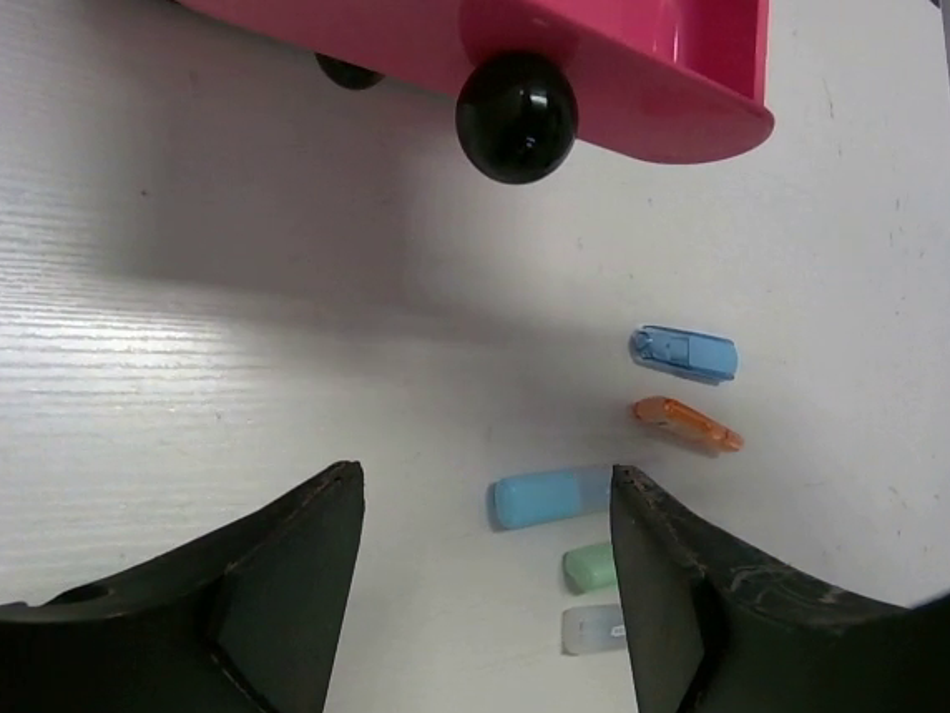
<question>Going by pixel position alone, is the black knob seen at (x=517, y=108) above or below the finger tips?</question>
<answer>Above</answer>
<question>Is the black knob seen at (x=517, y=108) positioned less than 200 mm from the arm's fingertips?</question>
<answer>Yep</answer>
